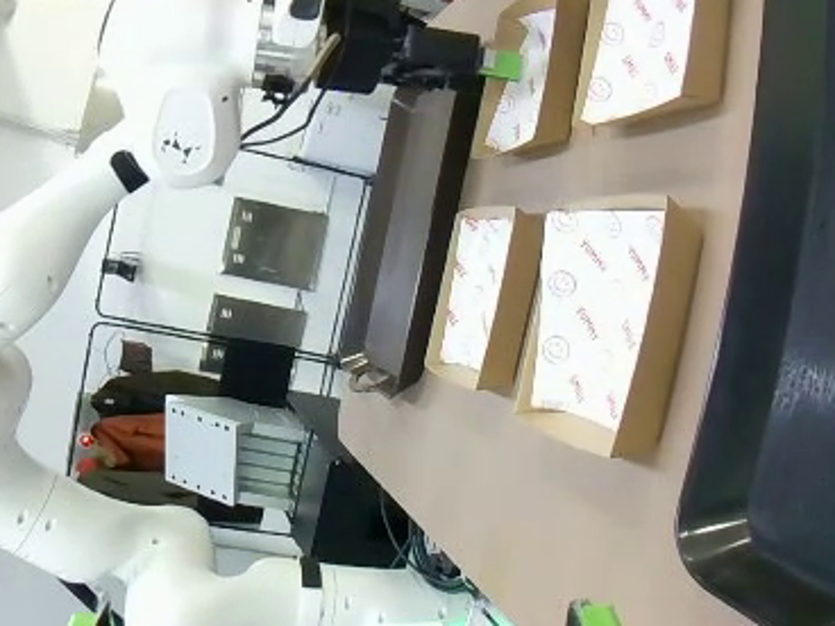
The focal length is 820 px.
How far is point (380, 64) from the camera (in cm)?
64.7
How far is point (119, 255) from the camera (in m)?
4.493
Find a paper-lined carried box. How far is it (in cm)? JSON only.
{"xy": [479, 332], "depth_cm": 65.2}
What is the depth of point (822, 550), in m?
0.286
